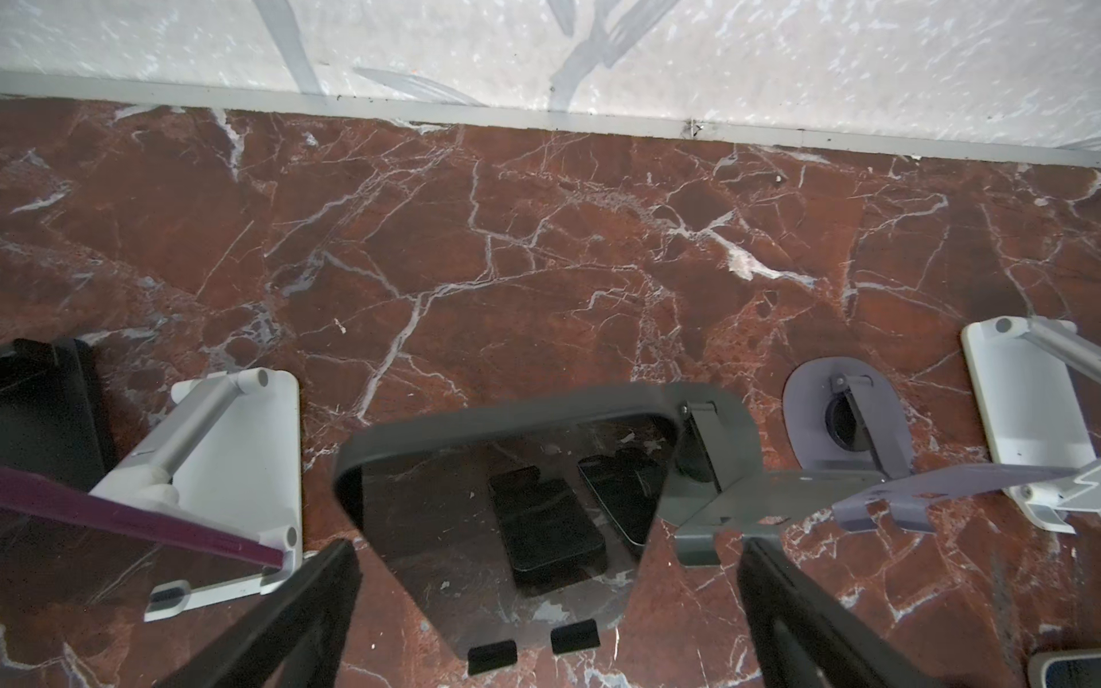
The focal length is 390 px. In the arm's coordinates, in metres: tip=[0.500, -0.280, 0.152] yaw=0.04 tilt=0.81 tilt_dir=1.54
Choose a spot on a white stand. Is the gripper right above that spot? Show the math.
White stand: pixel (238, 453)
Going straight down, the gripper lands at: (542, 560)
Error right in the image: about -0.162 m
Error up in the image: about 0.034 m
Image right, in the arm's axes = (cos(yaw), sin(yaw)) = (cos(0.04), sin(0.04)) = (0.999, 0.040)
Image up, in the arm's axes = (-sin(yaw), cos(yaw)) = (-0.040, 0.999)
Move = error right * image right + error up * image up = -0.162 * (0.999, 0.040) + 0.034 * (-0.040, 0.999) = (-0.163, 0.027) m
New position = tip + move = (0.500, -0.280) + (-0.163, 0.027) = (0.337, -0.253) m
Distance to move = sqrt((-0.163)^2 + 0.027^2) = 0.165 m
Lined up (within 0.02 m)? 0.165 >= 0.02, so no
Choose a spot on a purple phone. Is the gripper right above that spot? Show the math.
Purple phone: pixel (136, 523)
Going straight down, the gripper lands at: (542, 560)
Error right in the image: about -0.126 m
Error up in the image: about 0.007 m
Image right, in the arm's axes = (cos(yaw), sin(yaw)) = (cos(0.04), sin(0.04)) = (0.999, 0.040)
Image up, in the arm's axes = (-sin(yaw), cos(yaw)) = (-0.040, 0.999)
Move = error right * image right + error up * image up = -0.126 * (0.999, 0.040) + 0.007 * (-0.040, 0.999) = (-0.126, 0.002) m
New position = tip + move = (0.500, -0.280) + (-0.126, 0.002) = (0.374, -0.278) m
Distance to move = sqrt((-0.126)^2 + 0.002^2) = 0.126 m
Lined up (within 0.02 m)? 0.126 >= 0.02, so no
